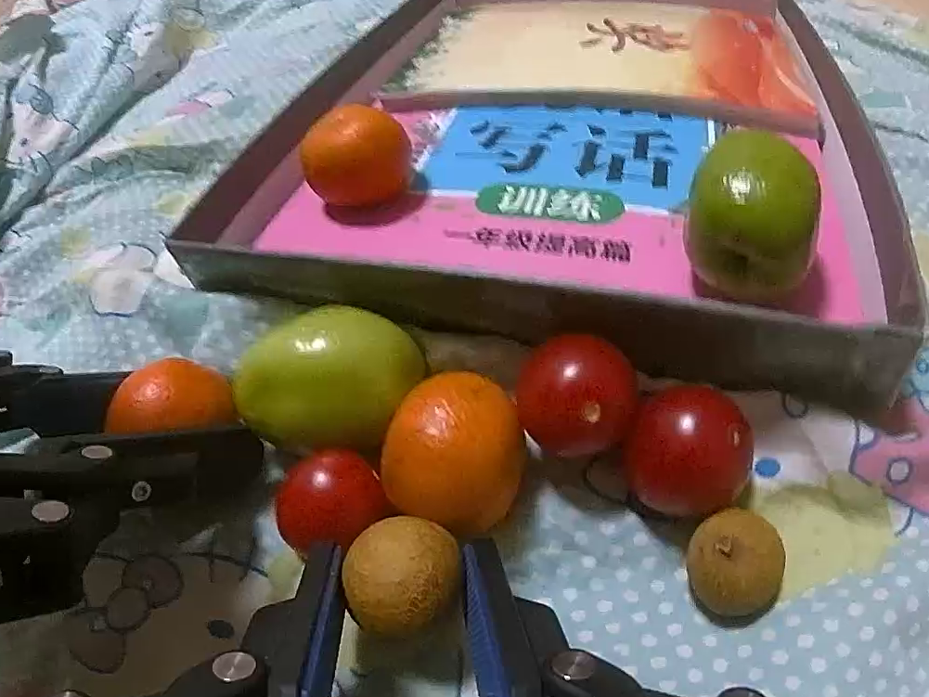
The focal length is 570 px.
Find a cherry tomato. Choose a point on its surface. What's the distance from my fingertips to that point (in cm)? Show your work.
Where the fingertips would meet: pixel (411, 567), depth ~ 12.9 cm
Cherry tomato: pixel (575, 386), depth ~ 11.8 cm
Ahead = object depth - fingertip depth = 11.8 - 12.9 = -1.1 cm
Right of the fingertips ~ 3.5 cm
Down from the fingertips ~ -4.2 cm
Total distance = sqrt(ahead**2 + right**2 + down**2) = sqrt((-1.1)**2 + 3.5**2 + (-4.2)**2) = 5.6 cm
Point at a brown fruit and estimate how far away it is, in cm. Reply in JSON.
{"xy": [735, 554], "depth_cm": 10.4}
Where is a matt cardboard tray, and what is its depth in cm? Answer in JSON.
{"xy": [564, 101], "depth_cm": 21.4}
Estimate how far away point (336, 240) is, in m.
0.198
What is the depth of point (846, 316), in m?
0.125
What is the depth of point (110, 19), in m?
0.368
